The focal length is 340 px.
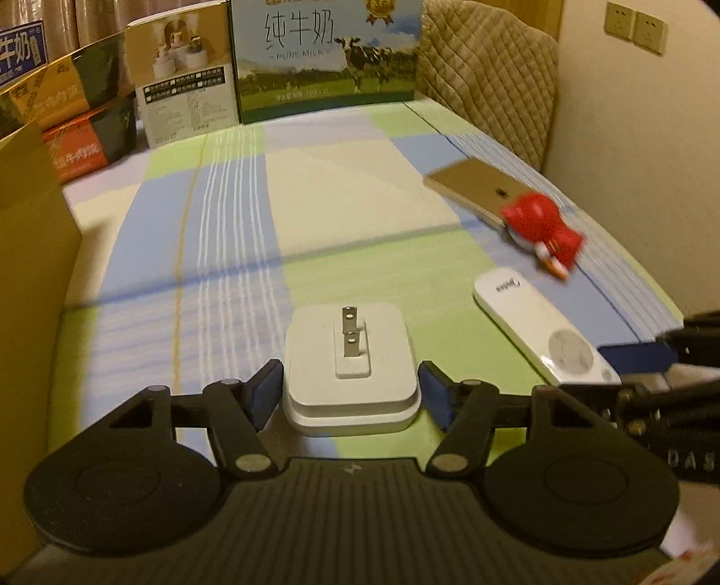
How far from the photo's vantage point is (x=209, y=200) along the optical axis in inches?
10.88

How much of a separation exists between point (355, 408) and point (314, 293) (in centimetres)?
9.4

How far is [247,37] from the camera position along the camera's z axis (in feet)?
1.035

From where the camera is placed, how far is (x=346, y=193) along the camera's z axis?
0.283 meters

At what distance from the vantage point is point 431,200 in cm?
28.0

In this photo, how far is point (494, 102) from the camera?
0.601 meters

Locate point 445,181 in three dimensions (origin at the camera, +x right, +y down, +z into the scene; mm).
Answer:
(83, -93, 286)

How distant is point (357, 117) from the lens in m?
0.415

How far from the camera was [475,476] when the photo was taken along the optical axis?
0.183 ft

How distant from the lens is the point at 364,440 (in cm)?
14.4

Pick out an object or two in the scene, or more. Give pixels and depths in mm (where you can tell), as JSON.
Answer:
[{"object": "cardboard box", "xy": [27, 252]}, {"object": "white plug adapter", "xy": [350, 367], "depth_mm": 135}, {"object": "table", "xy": [351, 189], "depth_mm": 288}]

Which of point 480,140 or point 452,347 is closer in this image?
point 452,347

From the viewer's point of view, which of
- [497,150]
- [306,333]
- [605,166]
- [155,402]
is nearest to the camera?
[155,402]

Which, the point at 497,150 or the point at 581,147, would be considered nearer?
the point at 497,150

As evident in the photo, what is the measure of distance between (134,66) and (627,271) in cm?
57.5

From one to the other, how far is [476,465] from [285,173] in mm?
300

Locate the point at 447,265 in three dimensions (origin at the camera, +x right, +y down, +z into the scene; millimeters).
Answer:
(65, -13, 226)

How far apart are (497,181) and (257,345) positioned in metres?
0.261
